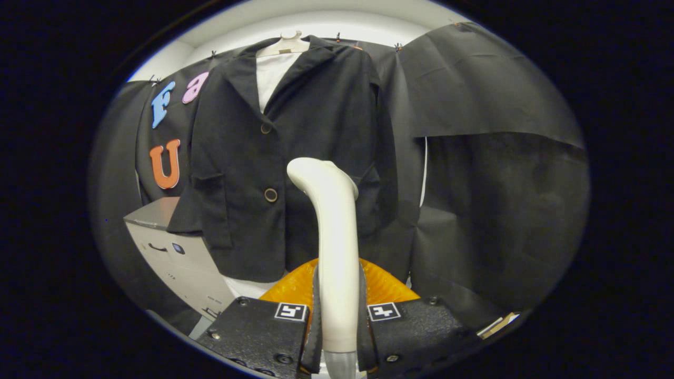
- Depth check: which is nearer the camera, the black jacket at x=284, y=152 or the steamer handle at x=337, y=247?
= steamer handle
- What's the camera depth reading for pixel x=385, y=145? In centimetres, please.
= 31.0
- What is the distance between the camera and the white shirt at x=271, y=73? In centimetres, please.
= 23.8
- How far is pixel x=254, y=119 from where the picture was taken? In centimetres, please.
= 22.7
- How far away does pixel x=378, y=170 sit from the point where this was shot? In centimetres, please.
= 30.0
